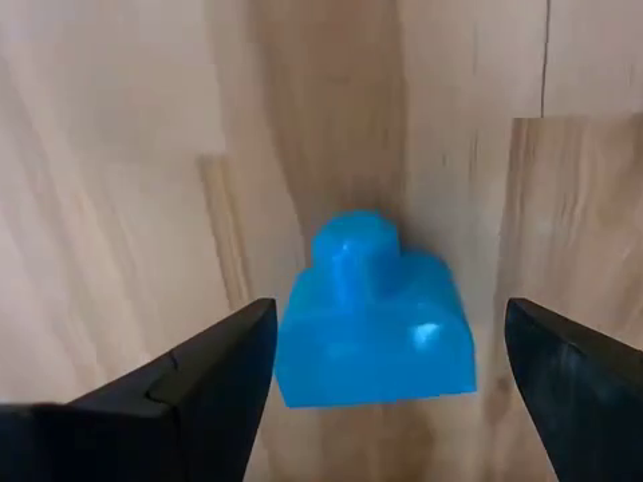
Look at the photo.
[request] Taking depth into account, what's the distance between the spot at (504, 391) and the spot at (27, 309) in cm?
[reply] 19.8 centimetres
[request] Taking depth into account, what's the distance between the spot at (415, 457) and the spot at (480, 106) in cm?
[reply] 15.8 centimetres
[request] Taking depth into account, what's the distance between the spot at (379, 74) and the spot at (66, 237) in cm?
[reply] 12.7 centimetres
